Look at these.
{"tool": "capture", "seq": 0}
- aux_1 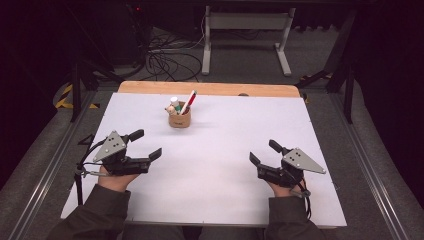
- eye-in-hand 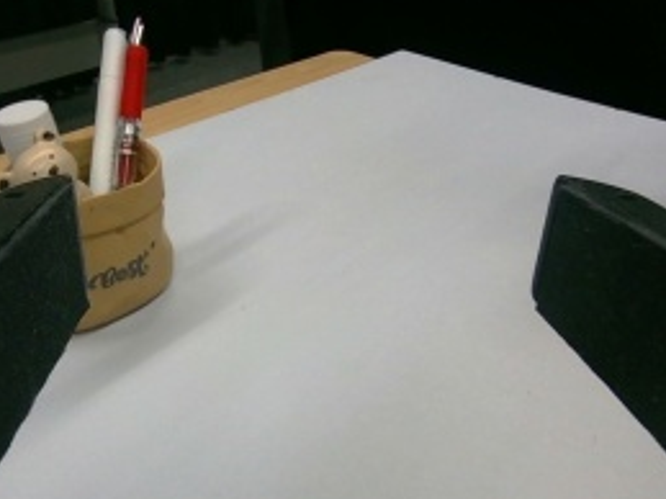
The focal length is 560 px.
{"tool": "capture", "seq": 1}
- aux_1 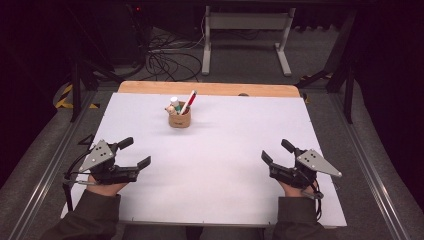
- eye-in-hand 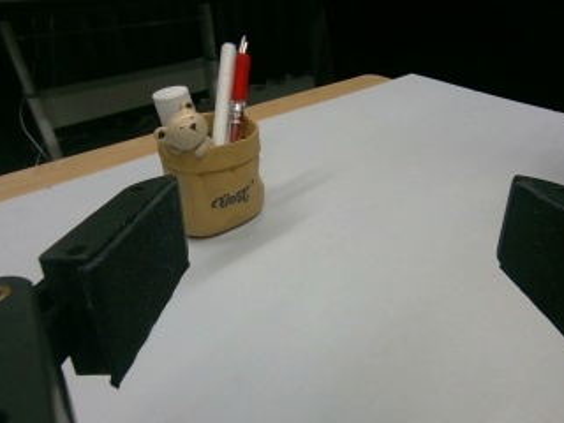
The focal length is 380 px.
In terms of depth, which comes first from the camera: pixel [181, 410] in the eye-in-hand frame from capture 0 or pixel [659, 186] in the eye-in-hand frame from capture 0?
pixel [181, 410] in the eye-in-hand frame from capture 0
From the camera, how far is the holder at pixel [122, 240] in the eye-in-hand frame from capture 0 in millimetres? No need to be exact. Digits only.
259
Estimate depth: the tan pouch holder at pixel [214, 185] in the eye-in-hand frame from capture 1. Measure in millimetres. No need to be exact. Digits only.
288
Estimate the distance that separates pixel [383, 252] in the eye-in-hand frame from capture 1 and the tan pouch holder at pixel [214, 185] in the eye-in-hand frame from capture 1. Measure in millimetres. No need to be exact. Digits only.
138
